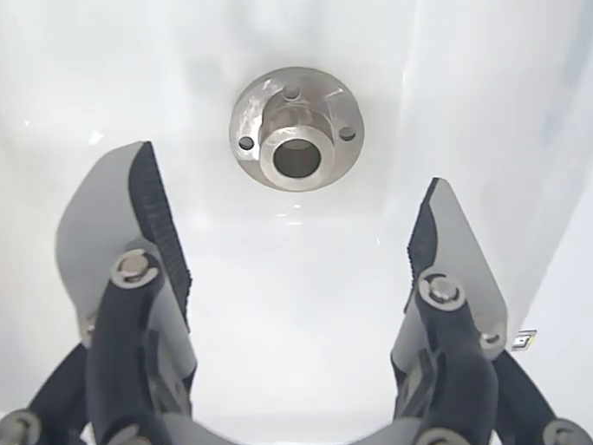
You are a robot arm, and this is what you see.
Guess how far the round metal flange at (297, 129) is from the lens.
The depth is 0.154 metres.
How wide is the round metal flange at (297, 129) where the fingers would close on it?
Somewhere near 0.055 metres.
